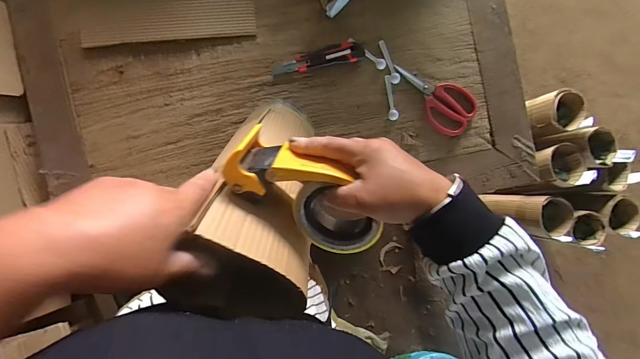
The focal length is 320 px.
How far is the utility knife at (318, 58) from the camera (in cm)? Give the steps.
Opposite edges: (272, 70), (365, 51)
Physical size parallel to the image plane ≈ 19.1 cm
Apparent size = √((365 - 272)² + (70 - 51)²) = 95 px
Depth = focal length · physical size / apparent size = 320 · 19.1 / 95 = 64.3 cm
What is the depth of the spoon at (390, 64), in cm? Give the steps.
Opposite edges: (383, 40), (397, 83)
Physical size parallel to the image plane ≈ 9.5 cm
Apparent size = √((397 - 383)² + (83 - 40)²) = 45 px
Depth = focal length · physical size / apparent size = 320 · 9.5 / 45 = 67.6 cm
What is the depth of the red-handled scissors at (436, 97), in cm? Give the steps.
Opposite edges: (398, 65), (446, 135)
Physical size parallel to the image plane ≈ 17.4 cm
Apparent size = √((446 - 398)² + (135 - 65)²) = 85 px
Depth = focal length · physical size / apparent size = 320 · 17.4 / 85 = 65.5 cm
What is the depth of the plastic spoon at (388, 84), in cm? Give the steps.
Opposite edges: (389, 75), (393, 121)
Physical size parallel to the image plane ≈ 9.6 cm
Apparent size = √((393 - 389)² + (121 - 75)²) = 46 px
Depth = focal length · physical size / apparent size = 320 · 9.6 / 46 = 66.8 cm
